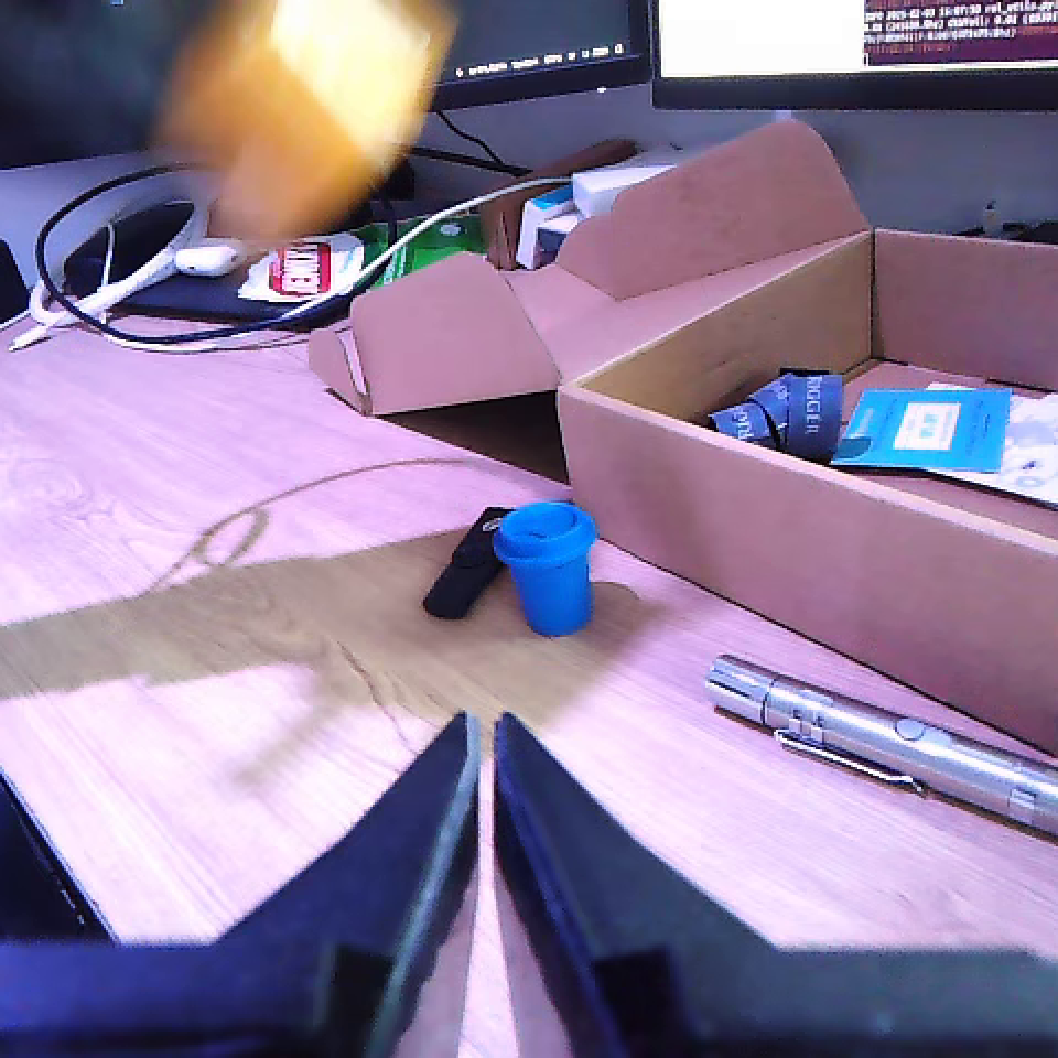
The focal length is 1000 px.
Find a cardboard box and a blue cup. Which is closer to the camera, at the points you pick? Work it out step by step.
Cardboard box: pixel (955, 552), depth ≈ 27.5 cm
Blue cup: pixel (545, 541), depth ≈ 35.5 cm
Depths: 27.5 < 35.5
Answer: cardboard box
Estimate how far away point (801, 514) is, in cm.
31.8
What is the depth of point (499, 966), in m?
0.262
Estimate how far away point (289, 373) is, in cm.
67.3
